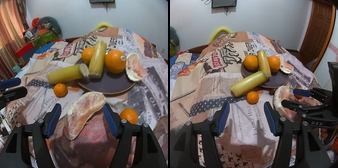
The segment joining the newspaper-print cloth seen at column 249, row 124 and the dark round plate seen at column 273, row 81 has a length of 17.6 cm.
In camera coordinates, the small mandarin seen at column 253, row 97 has a depth of 20.3 cm.
Measured from the camera, the dark round plate seen at column 273, row 81 sits behind the newspaper-print cloth seen at column 249, row 124 by 11.8 cm.
The camera is separated from the pomelo segment seen at column 285, row 66 by 31.4 cm.
The estimated depth of point column 213, row 68 from the camera is 27.3 cm.
The camera sees point column 185, row 105 at a depth of 18.1 cm.
